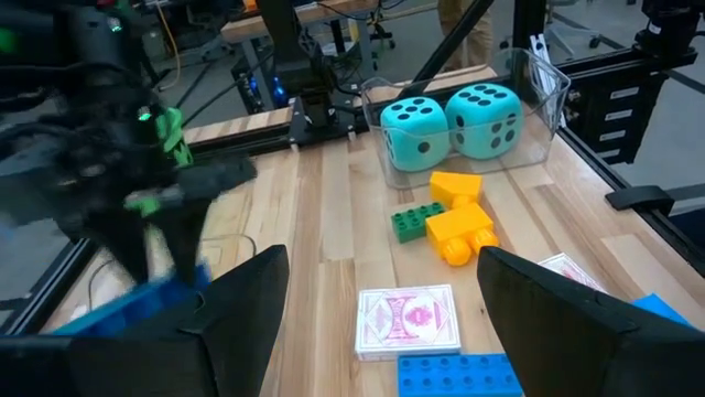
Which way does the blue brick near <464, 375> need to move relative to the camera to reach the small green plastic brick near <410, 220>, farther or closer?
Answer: Farther
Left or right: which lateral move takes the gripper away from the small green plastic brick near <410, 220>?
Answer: Left
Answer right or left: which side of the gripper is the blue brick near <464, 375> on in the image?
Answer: Right
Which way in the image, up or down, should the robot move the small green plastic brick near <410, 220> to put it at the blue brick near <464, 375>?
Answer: Down
